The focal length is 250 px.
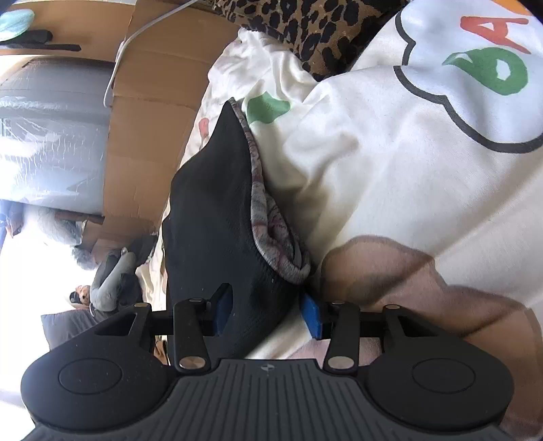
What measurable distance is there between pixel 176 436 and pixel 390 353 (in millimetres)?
54

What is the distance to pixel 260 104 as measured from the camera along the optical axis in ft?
0.75

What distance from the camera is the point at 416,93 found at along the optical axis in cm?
9.2

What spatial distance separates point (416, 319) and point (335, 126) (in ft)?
0.39

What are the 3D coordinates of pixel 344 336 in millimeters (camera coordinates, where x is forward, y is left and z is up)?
(70, -23, -32)

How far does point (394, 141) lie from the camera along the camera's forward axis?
4.36 inches

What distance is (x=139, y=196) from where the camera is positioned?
2.421 ft

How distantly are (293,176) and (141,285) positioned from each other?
2.344ft

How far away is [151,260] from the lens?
722 millimetres

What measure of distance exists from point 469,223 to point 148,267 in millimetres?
820

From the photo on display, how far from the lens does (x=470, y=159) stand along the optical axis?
2.98 inches

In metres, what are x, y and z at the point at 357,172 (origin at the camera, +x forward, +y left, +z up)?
(0.133, -0.050, 0.032)

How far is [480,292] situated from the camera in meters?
0.07

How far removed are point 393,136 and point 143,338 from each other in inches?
5.39

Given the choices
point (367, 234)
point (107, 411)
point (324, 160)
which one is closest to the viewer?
point (107, 411)

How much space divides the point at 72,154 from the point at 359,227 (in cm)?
76.8

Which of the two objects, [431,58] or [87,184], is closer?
[431,58]

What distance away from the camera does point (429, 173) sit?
9.4 centimetres

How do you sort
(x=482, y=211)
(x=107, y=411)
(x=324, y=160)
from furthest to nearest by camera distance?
(x=324, y=160) > (x=482, y=211) > (x=107, y=411)

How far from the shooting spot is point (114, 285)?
730 millimetres

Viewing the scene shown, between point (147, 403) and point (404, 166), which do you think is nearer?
point (147, 403)

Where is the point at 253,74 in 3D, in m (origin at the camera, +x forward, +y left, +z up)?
(0.267, 0.019, 0.191)

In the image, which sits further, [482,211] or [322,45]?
[322,45]
